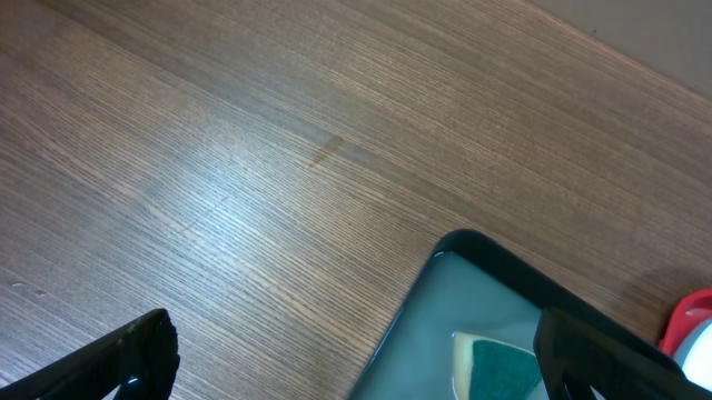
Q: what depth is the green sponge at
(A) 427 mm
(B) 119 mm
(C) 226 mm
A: C
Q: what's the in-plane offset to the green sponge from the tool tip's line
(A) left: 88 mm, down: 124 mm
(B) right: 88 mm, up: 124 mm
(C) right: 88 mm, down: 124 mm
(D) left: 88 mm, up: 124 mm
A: C
